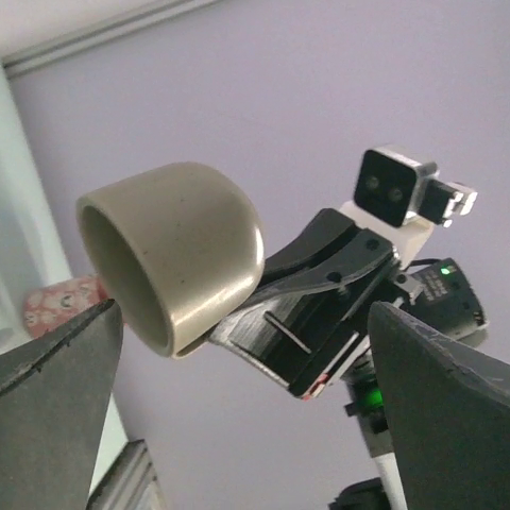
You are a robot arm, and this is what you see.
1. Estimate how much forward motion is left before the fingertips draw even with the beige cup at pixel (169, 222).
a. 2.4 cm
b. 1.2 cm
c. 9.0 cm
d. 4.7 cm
a.
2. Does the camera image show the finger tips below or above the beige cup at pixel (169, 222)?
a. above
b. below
b.
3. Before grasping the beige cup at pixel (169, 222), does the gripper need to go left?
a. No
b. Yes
b.
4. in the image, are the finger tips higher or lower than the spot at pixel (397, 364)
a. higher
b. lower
a.
